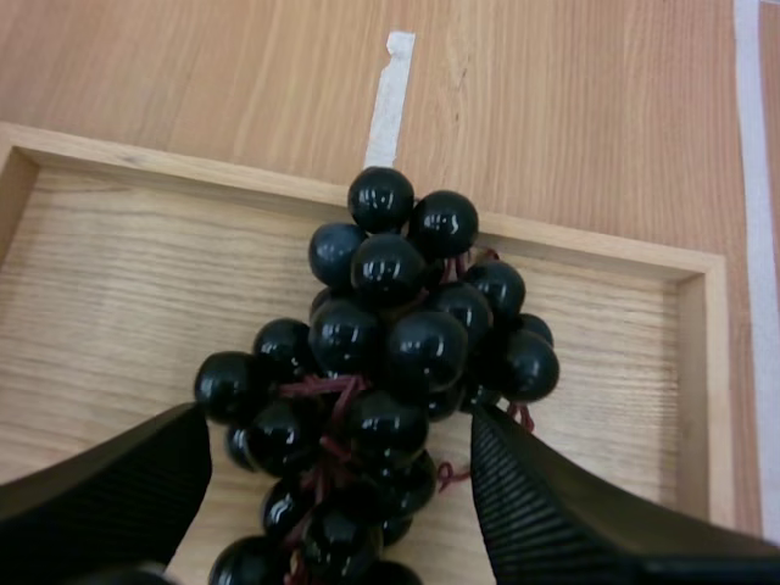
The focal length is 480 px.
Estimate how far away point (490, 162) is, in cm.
19.4
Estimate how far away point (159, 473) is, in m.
0.094
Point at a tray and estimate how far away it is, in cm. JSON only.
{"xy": [122, 269], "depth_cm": 16.6}
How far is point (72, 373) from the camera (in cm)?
15.7
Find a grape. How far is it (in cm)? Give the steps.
Position in the image: (391, 340)
Opposite edges: (425, 311), (425, 395)
Span in the image = 395 - 311 = 84 px
Real span ~ 2.0 cm
Distance from the camera = focal length * real span / span in the image = 480 * 2.0 / 84 = 11.4 cm
